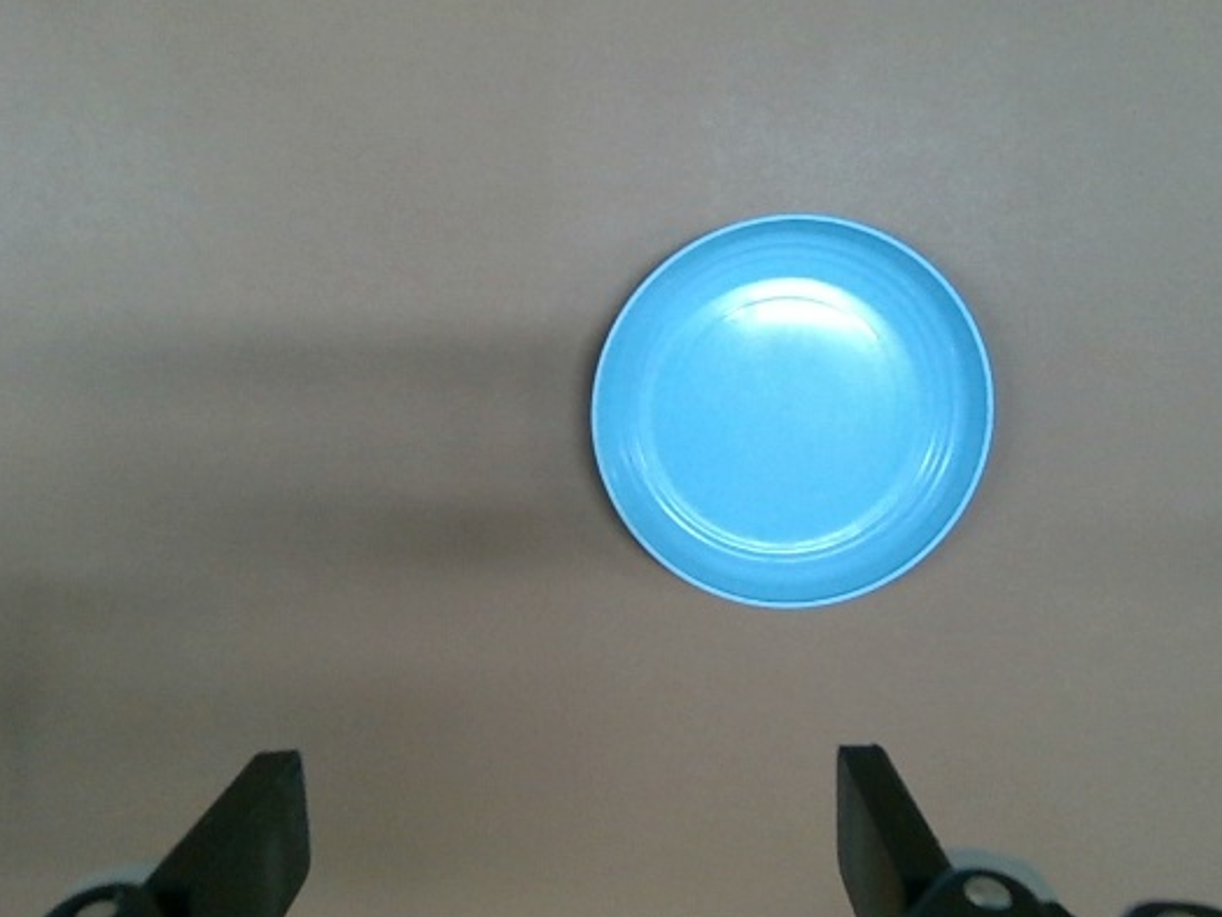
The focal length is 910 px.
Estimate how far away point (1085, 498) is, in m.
0.47
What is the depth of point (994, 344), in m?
0.46
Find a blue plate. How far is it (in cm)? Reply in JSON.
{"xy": [796, 393], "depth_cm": 46.1}
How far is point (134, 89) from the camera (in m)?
0.45
